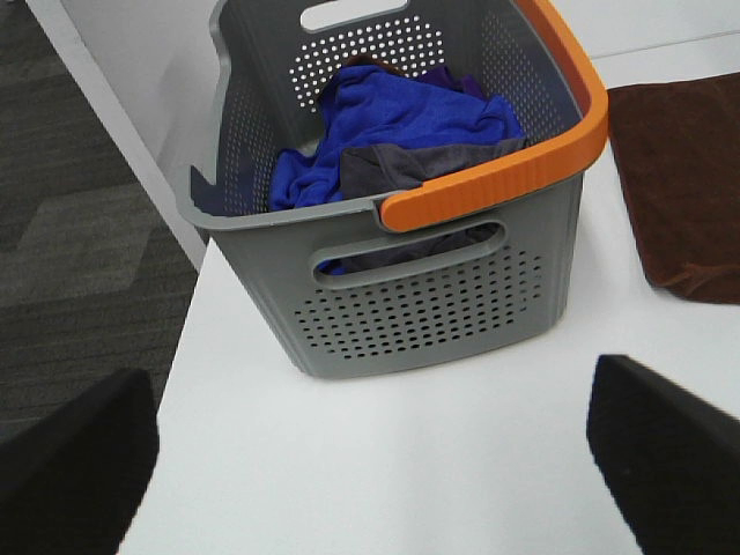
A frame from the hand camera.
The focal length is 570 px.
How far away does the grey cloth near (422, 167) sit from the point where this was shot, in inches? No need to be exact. about 21 inches
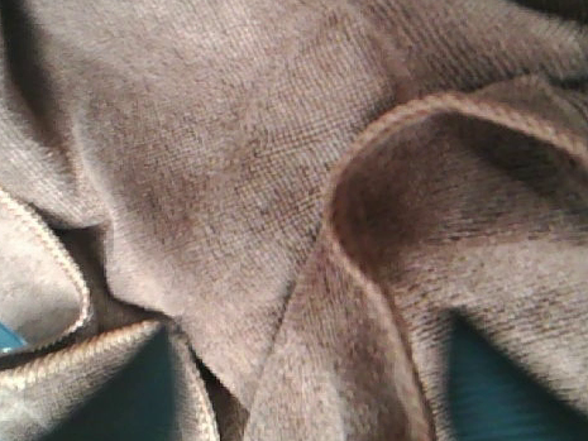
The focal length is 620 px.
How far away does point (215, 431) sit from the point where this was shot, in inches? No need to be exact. about 7 inches
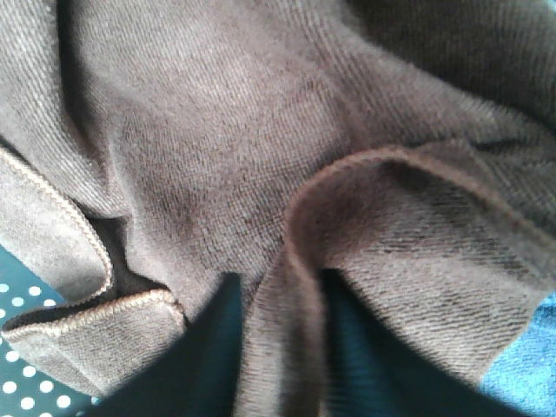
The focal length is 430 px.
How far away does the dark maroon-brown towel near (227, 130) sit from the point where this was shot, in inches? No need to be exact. about 5 inches
